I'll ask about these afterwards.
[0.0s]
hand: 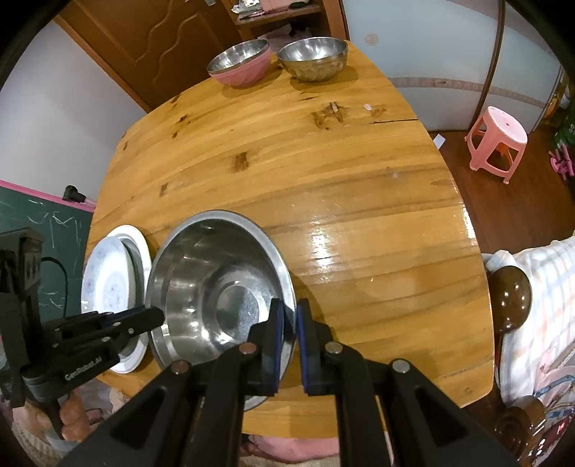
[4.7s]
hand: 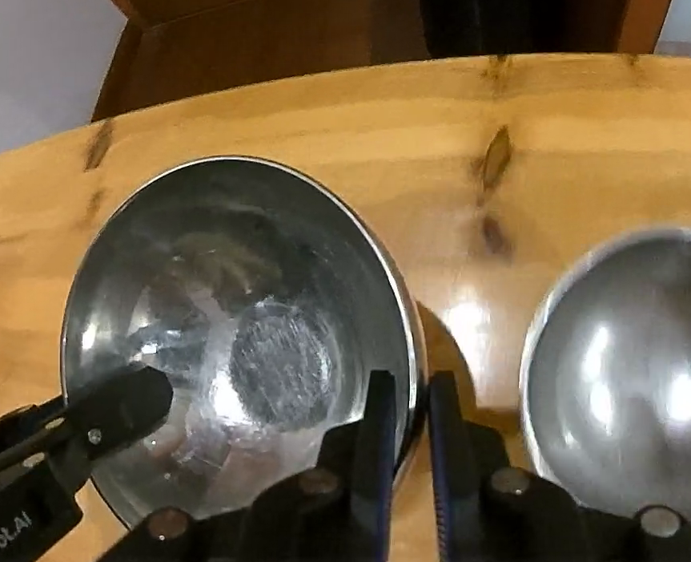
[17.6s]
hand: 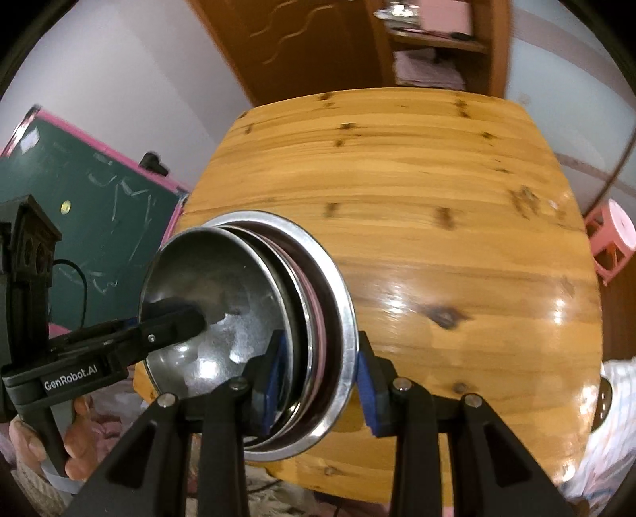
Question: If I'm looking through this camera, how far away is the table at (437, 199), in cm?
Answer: roughly 25.8 cm

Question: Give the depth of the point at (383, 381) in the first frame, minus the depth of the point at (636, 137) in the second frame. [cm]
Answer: -14.5 cm

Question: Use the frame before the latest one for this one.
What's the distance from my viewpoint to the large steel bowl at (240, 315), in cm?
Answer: roughly 17.1 cm

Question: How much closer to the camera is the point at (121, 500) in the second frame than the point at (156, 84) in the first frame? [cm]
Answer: 82.2 cm

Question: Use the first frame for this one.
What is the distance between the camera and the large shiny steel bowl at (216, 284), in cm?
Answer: roughly 18.3 cm

